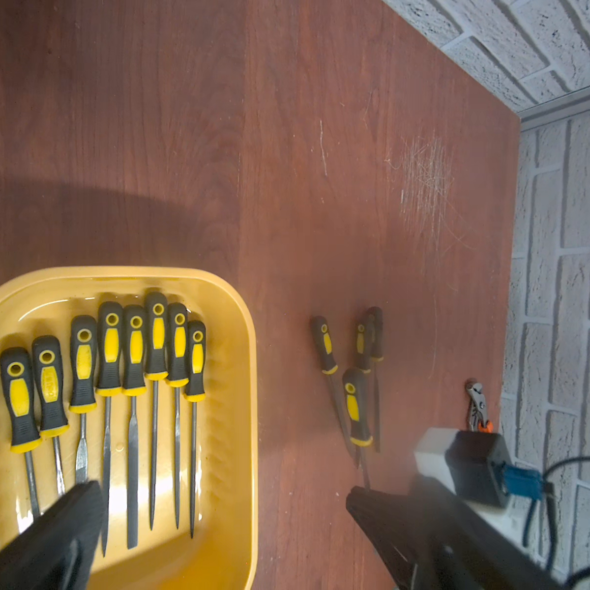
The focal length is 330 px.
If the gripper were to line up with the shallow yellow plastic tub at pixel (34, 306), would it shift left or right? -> left
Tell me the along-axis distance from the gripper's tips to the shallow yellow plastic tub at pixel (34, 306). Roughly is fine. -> 0.13 m
